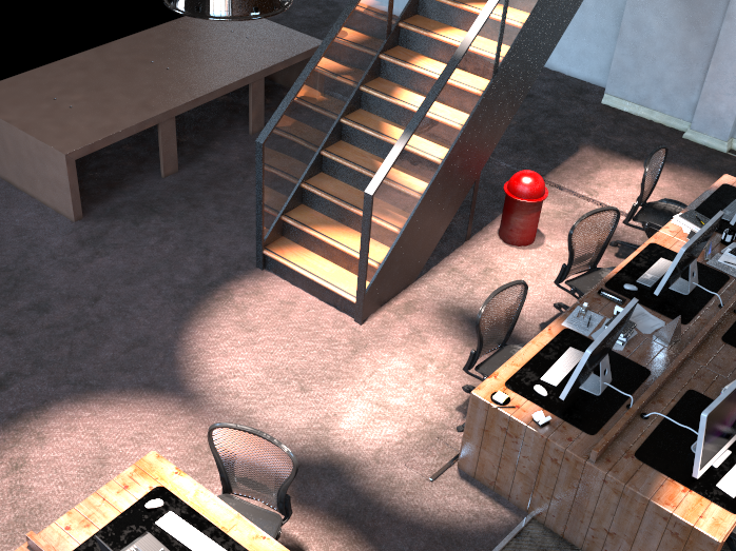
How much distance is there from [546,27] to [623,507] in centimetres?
444

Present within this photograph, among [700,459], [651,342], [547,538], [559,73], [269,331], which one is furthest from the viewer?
[559,73]

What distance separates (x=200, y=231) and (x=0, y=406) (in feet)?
8.73

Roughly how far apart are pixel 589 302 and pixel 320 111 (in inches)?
112

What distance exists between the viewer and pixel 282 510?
5575 mm

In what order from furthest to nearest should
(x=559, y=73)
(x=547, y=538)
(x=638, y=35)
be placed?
1. (x=559, y=73)
2. (x=638, y=35)
3. (x=547, y=538)

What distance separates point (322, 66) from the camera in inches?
309

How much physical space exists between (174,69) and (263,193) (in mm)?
2743

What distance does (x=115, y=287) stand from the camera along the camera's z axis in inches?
315

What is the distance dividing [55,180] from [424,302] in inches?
142

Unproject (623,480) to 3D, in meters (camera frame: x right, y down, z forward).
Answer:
(1.54, 1.24, 5.68)

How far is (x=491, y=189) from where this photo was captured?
32.0 feet

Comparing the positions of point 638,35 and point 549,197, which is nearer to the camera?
point 549,197

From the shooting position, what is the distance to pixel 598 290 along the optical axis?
7217mm

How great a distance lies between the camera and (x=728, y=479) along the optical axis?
18.7 feet

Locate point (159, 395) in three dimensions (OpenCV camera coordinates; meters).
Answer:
(-1.57, 0.91, 7.00)

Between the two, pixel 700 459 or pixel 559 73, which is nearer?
pixel 700 459

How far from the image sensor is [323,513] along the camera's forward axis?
245 inches

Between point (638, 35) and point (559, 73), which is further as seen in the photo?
point (559, 73)

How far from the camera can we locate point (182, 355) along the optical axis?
7.37 m

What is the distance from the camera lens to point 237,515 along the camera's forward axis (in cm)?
525

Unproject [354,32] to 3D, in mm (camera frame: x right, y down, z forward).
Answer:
(-115, -2083, 8022)

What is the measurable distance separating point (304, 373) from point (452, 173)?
7.18 ft
